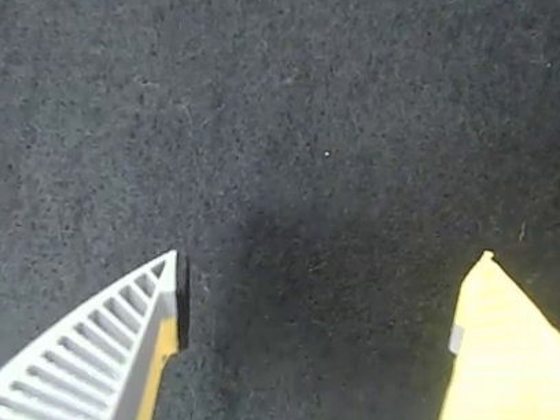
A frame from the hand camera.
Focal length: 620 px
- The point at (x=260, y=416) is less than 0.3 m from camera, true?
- yes
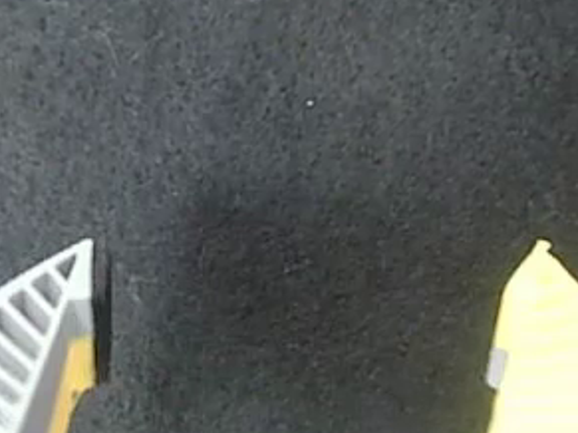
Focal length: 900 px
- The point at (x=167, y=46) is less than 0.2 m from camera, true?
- yes
